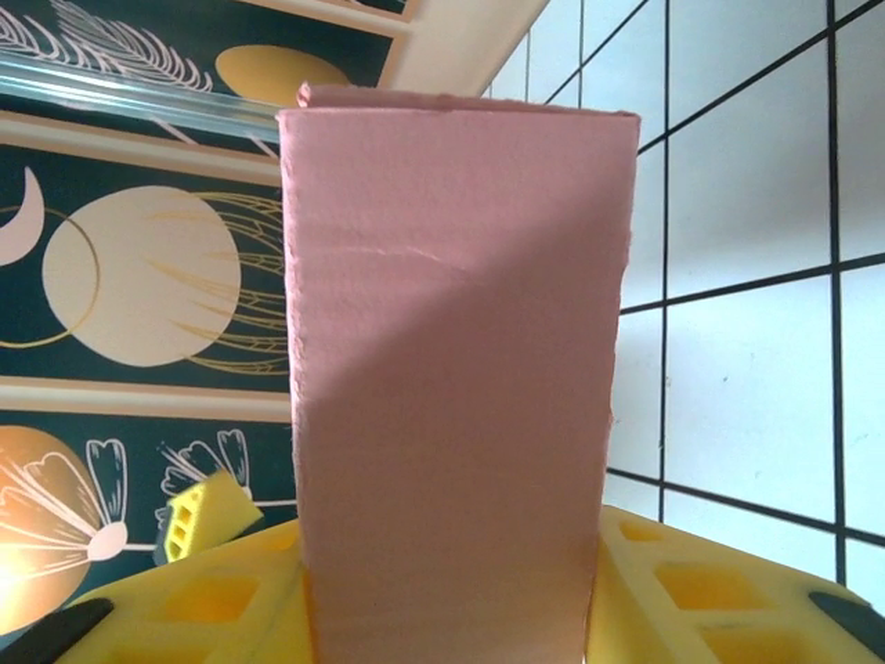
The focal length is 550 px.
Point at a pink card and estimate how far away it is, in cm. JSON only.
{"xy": [459, 227], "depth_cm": 6.5}
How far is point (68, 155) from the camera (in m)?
0.744
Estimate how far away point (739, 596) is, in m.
0.066
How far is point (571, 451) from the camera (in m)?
0.073
